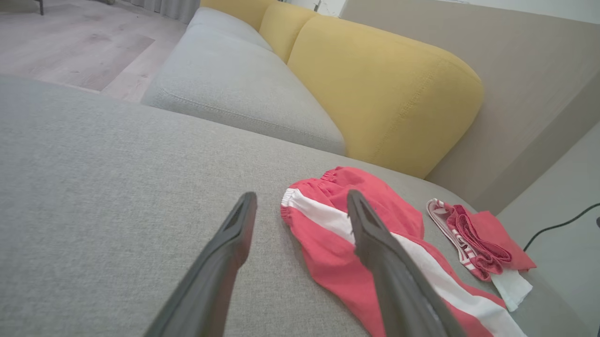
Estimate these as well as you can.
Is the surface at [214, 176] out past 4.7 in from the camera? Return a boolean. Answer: true
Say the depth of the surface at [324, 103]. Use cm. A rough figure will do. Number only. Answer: 97
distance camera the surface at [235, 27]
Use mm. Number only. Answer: 1624
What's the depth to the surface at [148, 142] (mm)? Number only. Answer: 270
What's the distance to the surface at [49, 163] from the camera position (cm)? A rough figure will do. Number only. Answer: 19
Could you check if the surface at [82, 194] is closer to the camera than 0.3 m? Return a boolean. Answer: true
